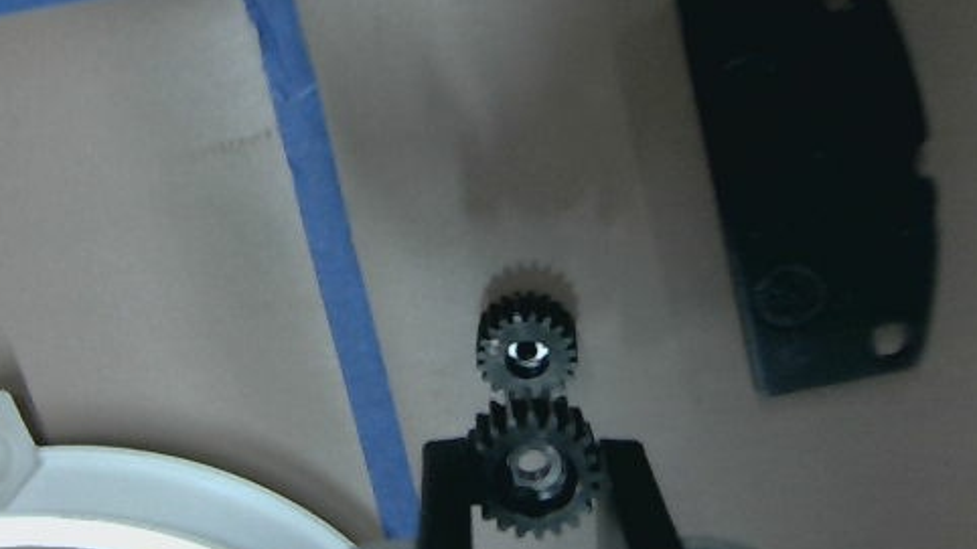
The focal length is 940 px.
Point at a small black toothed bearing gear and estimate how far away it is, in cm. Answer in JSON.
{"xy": [538, 450], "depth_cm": 15.4}
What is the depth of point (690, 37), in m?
0.174
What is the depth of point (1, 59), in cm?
19.1
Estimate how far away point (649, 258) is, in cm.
19.9
